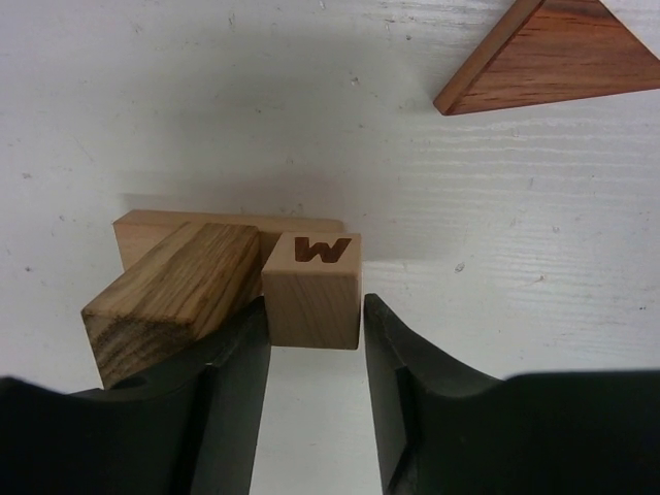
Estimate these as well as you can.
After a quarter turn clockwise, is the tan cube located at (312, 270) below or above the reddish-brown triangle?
Above

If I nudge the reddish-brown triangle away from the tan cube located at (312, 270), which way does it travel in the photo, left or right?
Right

